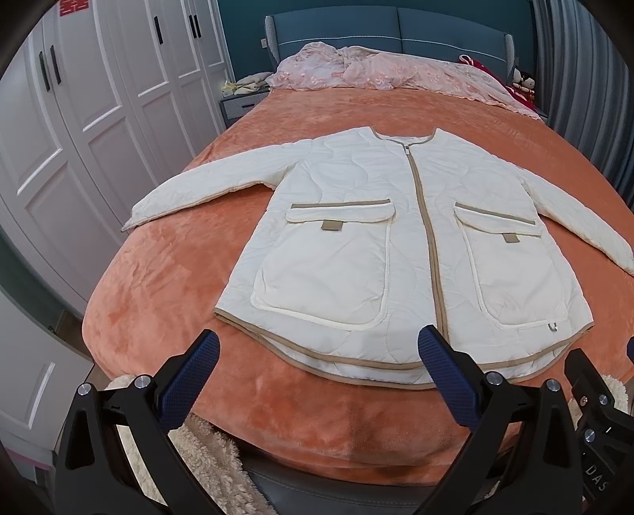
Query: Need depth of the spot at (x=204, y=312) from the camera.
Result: Somewhere near 11.4 in.
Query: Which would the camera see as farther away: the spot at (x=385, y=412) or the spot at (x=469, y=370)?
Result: It's the spot at (x=385, y=412).
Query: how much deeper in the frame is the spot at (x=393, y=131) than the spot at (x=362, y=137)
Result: Approximately 3.3 in.
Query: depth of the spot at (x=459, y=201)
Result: 14.0 in from the camera.
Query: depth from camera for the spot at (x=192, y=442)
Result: Looks like 7.5 in.
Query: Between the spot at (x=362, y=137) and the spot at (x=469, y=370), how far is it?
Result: Looks like 23.1 in.
